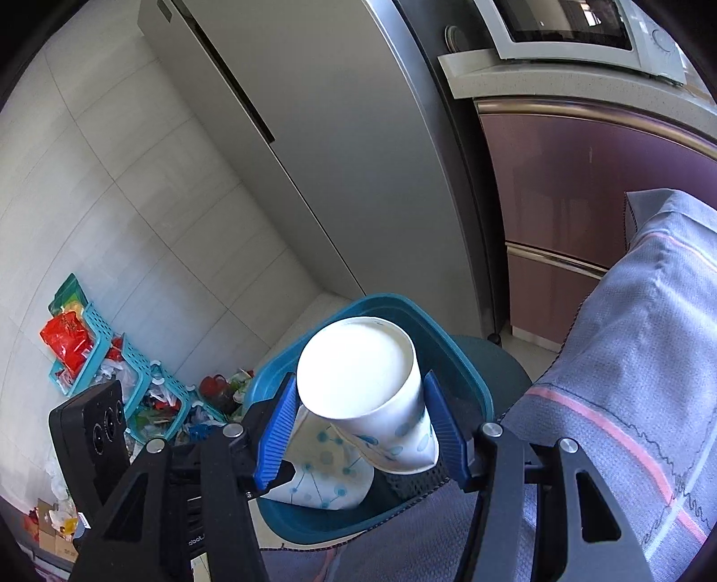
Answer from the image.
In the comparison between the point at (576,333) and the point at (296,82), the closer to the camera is the point at (576,333).
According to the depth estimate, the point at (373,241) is 75.7 cm from the camera.
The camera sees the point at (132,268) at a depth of 83.9 cm.
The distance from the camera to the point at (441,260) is 61.9 cm.
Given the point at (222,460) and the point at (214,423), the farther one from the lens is the point at (214,423).
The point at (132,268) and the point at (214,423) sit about 75.3 cm from each other.
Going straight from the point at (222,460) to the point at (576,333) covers 18.0 cm.
